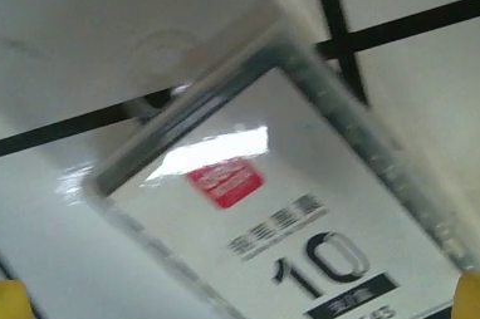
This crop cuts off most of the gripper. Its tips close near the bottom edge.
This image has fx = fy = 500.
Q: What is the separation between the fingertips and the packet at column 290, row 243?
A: 16 mm.
